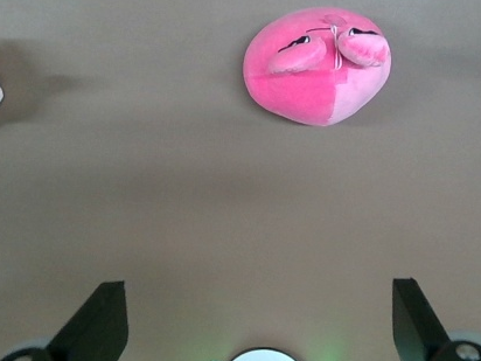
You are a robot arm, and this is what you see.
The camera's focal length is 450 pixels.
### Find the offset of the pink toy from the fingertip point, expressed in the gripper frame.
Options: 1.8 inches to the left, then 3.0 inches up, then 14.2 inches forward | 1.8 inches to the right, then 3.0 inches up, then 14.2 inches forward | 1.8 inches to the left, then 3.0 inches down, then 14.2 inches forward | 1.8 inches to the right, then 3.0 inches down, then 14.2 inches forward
1.8 inches to the right, then 3.0 inches up, then 14.2 inches forward

